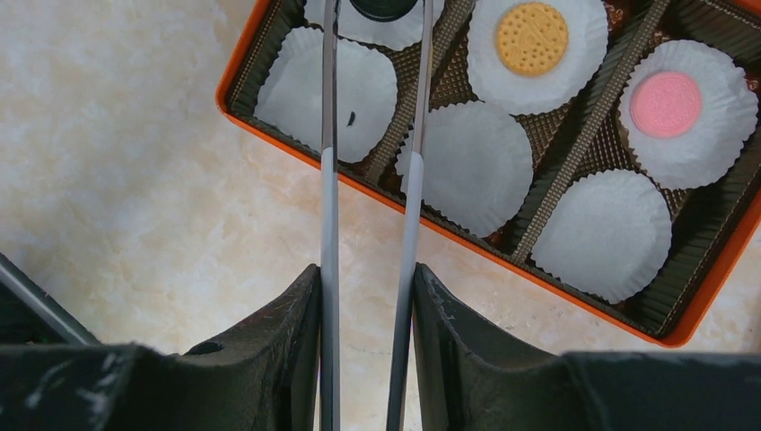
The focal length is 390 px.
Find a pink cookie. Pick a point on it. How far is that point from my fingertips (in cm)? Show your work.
Where the fingertips would meet: at (370, 271), depth ≈ 14.9 cm
Pink cookie: at (665, 102), depth ≈ 26.4 cm
Ahead = object depth - fingertip depth = 26.4 - 14.9 = 11.5 cm
Right of the fingertips ≈ 20.0 cm
Down from the fingertips ≈ -10.0 cm
Straight-line distance = √(ahead² + right² + down²) = √(11.5² + 20.0² + (-10.0)²) = 25.1 cm
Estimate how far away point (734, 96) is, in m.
0.26
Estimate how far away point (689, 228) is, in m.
0.26
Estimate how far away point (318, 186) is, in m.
0.29
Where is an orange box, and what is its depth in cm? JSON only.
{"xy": [538, 276], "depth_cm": 25.5}
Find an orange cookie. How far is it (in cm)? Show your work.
Pixel: (532, 38)
Edges: (495, 39), (567, 39)
Apparent size = 567 - 495 = 72 px
Real size ≈ 4.8 cm
Depth = focal length × real size / apparent size = 390 × 4.8 / 72 = 26.0 cm
